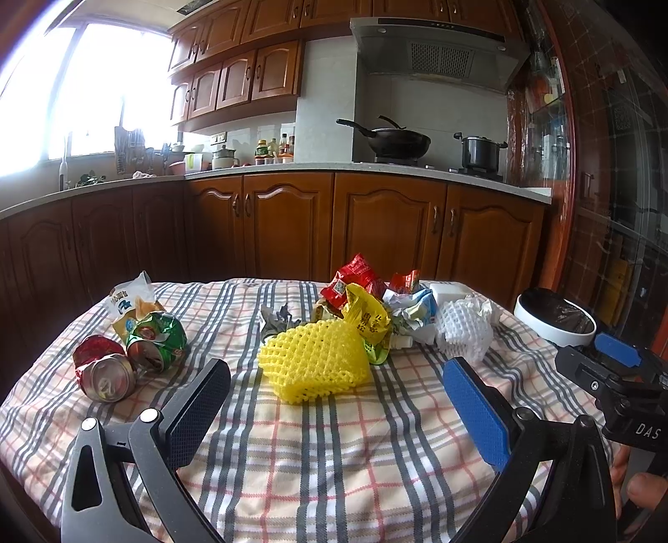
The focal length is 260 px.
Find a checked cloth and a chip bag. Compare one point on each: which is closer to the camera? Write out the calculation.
Checked cloth: at (381, 460), depth ≈ 18.6 cm
Chip bag: at (363, 310), depth ≈ 31.6 cm
Depths: 18.6 < 31.6
Answer: checked cloth
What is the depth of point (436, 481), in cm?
15.5
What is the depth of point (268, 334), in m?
0.326
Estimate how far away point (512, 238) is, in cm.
89.1
